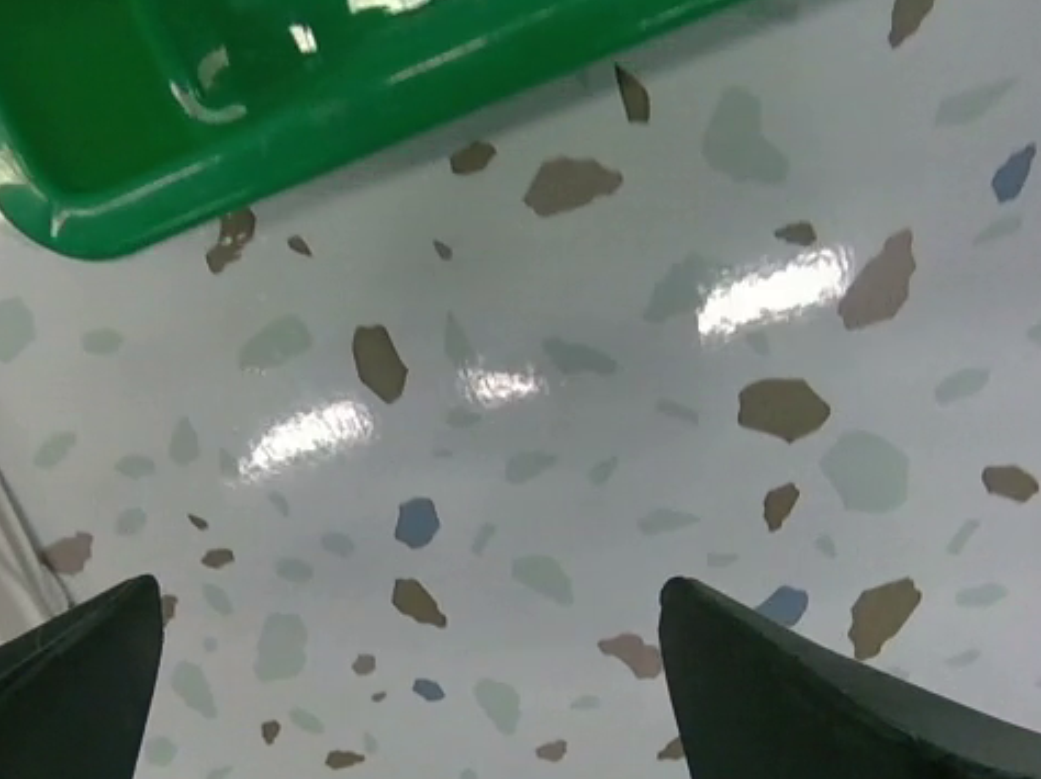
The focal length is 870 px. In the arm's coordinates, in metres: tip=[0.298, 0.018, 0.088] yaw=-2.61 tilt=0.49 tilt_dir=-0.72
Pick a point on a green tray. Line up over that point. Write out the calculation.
Green tray: at (128, 97)
Going straight down, the gripper lands at: (463, 440)
Error right in the picture ≈ -0.065 m
Error up in the picture ≈ 0.080 m
Picture right, in the arm's axes = (cos(yaw), sin(yaw)) = (cos(-2.61), sin(-2.61)) = (-0.862, -0.507)
Picture up, in the arm's axes = (-sin(yaw), cos(yaw)) = (0.507, -0.862)
Move = error right × picture right + error up × picture up = -0.065 × (-0.862, -0.507) + 0.080 × (0.507, -0.862) = (0.097, -0.036) m
Goal = tip + move = (0.298, 0.018) + (0.097, -0.036) = (0.395, -0.018) m
Distance to move = √(0.097² + (-0.036)²) = 0.103 m
Already lined up (within 0.02 m)? 0.103 ≥ 0.02, so no
